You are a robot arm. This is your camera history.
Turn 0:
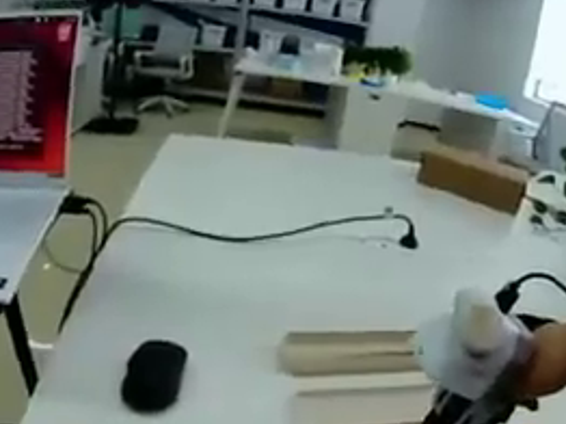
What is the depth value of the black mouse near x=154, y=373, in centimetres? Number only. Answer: 43.7
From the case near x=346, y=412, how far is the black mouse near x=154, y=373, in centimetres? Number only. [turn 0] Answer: 20.7
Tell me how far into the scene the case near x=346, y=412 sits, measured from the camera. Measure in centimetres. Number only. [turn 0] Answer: 45.3
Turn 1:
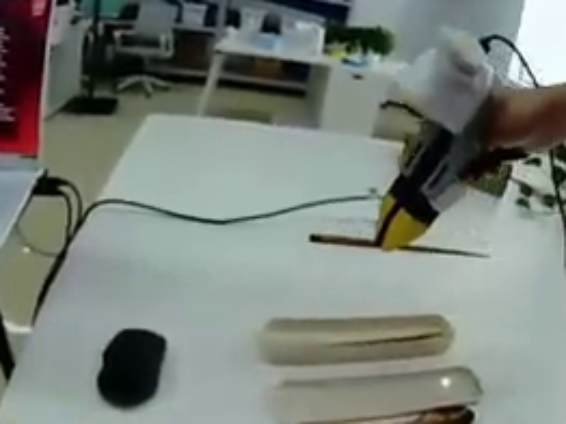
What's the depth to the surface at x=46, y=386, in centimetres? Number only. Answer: 39.0
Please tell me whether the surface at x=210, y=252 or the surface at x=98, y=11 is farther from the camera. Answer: surface at x=98, y=11
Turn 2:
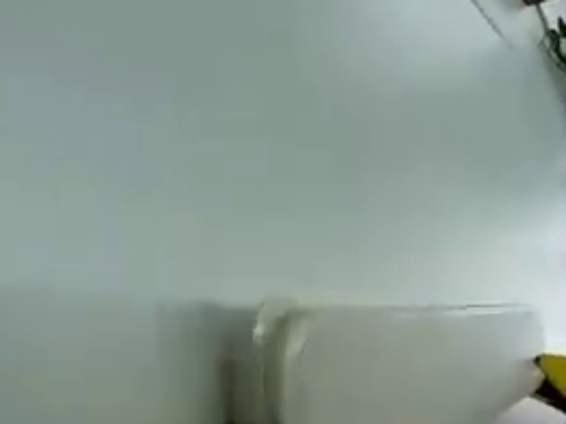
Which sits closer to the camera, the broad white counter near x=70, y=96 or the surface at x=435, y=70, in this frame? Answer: broad white counter near x=70, y=96
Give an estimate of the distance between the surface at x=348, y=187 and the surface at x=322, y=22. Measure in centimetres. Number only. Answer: 8.3
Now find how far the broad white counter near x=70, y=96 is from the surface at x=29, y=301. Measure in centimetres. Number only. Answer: 5.6
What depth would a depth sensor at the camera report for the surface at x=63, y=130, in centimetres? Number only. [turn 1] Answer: 342.1
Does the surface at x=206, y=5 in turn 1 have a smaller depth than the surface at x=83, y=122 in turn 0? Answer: No.
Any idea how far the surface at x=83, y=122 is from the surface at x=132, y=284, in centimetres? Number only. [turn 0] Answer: 413.6
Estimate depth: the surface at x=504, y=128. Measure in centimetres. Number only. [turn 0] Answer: 353.8
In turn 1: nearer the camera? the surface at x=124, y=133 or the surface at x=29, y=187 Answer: surface at x=29, y=187
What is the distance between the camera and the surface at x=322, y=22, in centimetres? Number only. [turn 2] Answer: 20.9
